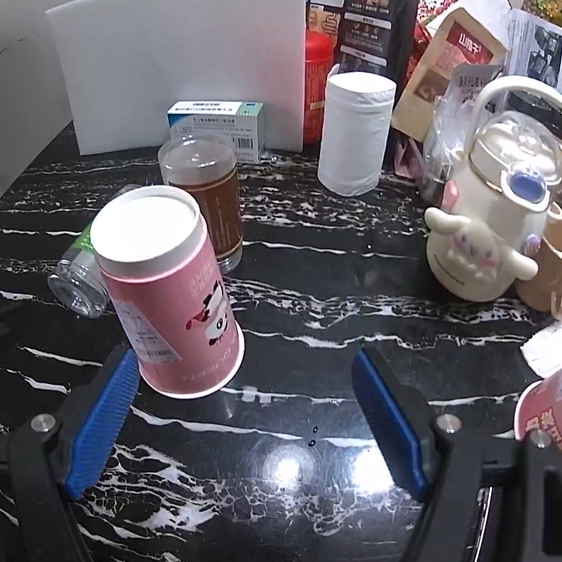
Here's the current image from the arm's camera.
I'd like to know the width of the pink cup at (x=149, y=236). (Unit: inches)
2.5 inches
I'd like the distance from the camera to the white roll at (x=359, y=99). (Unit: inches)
12.2 inches
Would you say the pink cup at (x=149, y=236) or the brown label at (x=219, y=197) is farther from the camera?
the brown label
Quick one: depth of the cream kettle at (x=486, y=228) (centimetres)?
21.4 centimetres
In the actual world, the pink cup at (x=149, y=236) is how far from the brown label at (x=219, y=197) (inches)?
4.2 inches
